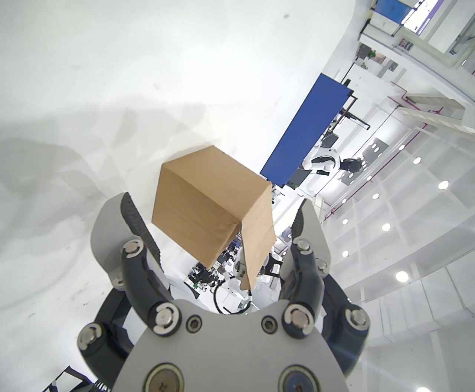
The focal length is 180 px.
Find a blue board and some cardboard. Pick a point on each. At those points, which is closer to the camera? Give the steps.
Blue board: pixel (327, 95), depth: about 82.2 cm
Cardboard: pixel (208, 198), depth: about 13.6 cm
Depths: 13.6 < 82.2
Closer: cardboard
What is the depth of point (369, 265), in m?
5.156
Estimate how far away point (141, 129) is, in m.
0.105
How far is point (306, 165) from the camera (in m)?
2.213
